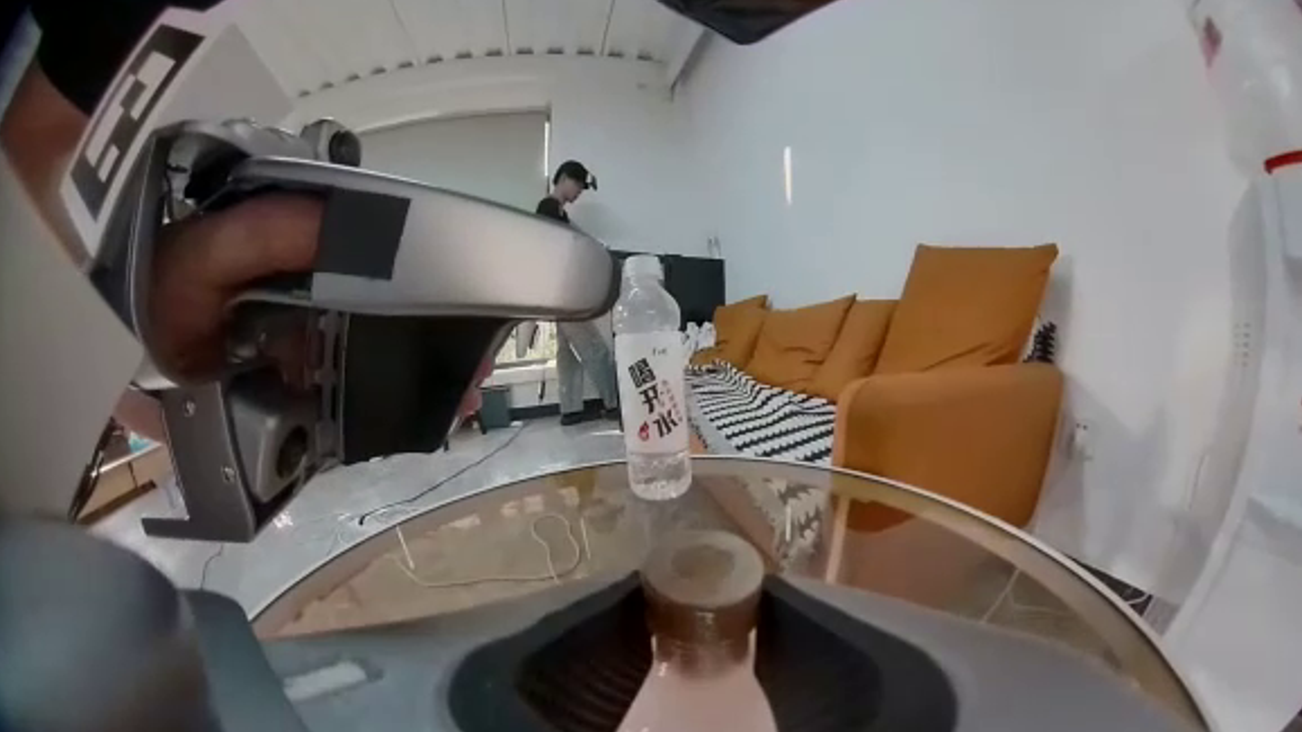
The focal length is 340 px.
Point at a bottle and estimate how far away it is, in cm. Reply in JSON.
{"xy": [652, 359], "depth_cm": 30.7}
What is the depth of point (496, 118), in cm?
213.8
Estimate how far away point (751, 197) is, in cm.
175.3
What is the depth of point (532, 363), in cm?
269.4
